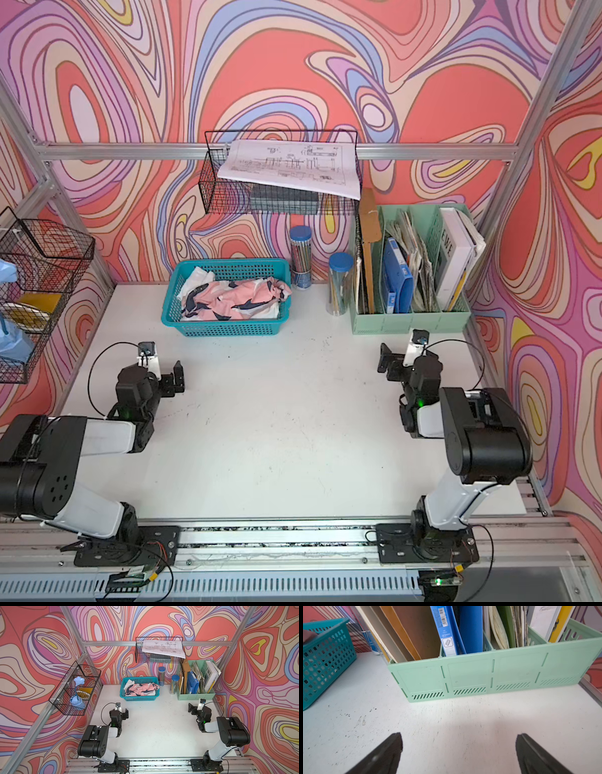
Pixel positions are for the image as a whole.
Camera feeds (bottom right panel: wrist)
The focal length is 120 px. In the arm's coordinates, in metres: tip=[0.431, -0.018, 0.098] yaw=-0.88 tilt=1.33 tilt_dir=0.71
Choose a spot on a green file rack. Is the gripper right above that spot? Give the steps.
Green file rack: at (480, 675)
Where the gripper would land: (468, 771)
Offset right in the picture ≈ 0.027 m
Offset up in the picture ≈ 0.111 m
Picture right, in the arm's axes = (cos(yaw), sin(yaw)) = (cos(-0.88), sin(-0.88)) = (0.637, -0.771)
Picture up, in the arm's axes = (-sin(yaw), cos(yaw)) = (0.771, 0.637)
Move = offset right × picture right + offset up × picture up = 0.027 × (0.637, -0.771) + 0.111 × (0.771, 0.637) = (0.103, 0.050) m
Goal = tip + move = (0.431, -0.018) + (0.103, 0.050) = (0.534, 0.032) m
Length of the move = √(0.103² + 0.050²) = 0.114 m
Lined up (within 0.02 m)? 0.114 ≥ 0.02, so no
